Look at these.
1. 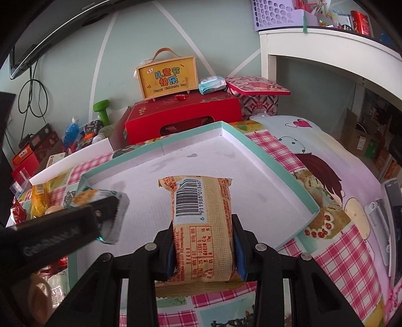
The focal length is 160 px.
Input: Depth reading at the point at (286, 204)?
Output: ~0.174 m
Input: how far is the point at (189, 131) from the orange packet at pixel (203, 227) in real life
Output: ~0.217 m
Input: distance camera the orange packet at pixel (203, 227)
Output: ~0.090 m
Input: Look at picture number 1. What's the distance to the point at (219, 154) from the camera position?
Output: ~0.259 m
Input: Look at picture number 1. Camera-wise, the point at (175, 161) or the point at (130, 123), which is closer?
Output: The point at (175, 161)
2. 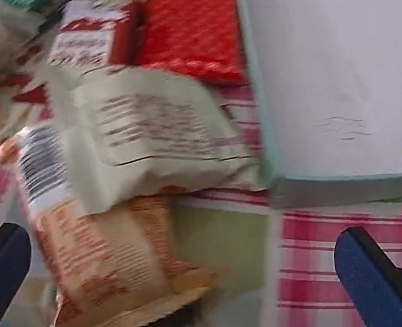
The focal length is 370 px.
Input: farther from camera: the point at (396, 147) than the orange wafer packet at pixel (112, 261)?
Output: Yes
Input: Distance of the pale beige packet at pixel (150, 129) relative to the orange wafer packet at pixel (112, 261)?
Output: ~0.044 m
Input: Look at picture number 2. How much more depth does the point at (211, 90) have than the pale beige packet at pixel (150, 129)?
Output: ~0.065 m
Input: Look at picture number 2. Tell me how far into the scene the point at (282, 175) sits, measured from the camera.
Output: ~0.129 m
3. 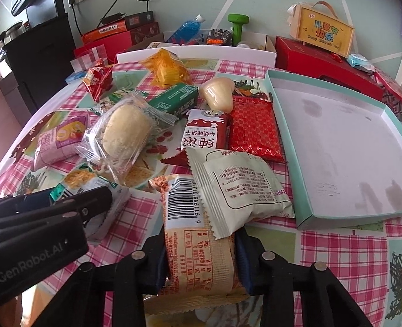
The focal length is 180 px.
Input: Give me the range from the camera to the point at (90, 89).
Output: ~0.257 m
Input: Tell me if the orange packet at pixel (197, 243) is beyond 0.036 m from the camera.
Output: Yes
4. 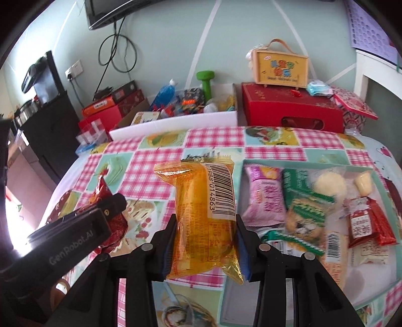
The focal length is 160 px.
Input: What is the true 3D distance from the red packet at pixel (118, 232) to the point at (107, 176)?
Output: ~0.250 m
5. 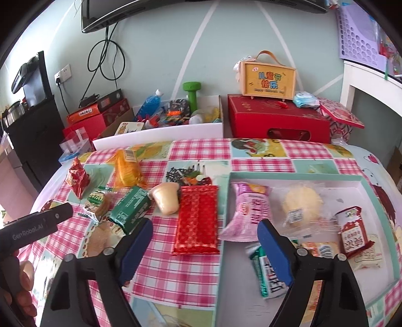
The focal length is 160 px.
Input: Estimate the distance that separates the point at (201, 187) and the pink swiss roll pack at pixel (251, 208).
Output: ~0.106 m
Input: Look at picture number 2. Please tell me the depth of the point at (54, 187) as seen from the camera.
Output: ~0.117 m
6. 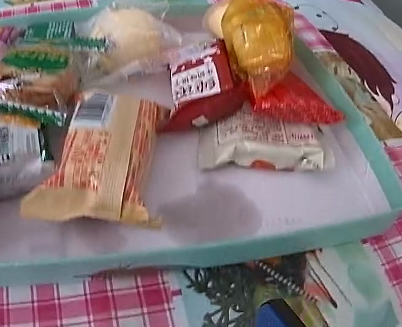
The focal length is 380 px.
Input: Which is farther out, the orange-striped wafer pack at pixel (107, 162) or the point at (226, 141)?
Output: The point at (226, 141)
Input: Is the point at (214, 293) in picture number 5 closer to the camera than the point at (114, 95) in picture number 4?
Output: Yes
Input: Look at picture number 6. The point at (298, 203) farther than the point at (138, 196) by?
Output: ~0.051 m
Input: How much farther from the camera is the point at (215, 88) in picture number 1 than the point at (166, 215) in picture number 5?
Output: 0.222 m
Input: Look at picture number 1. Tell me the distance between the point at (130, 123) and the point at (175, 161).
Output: ~0.220 m
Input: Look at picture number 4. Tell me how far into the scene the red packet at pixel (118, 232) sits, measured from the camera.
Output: ~0.125 m
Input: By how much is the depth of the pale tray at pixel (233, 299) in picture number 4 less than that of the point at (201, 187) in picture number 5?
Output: 0.118 m
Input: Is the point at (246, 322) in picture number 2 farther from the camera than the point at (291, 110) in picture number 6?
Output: No
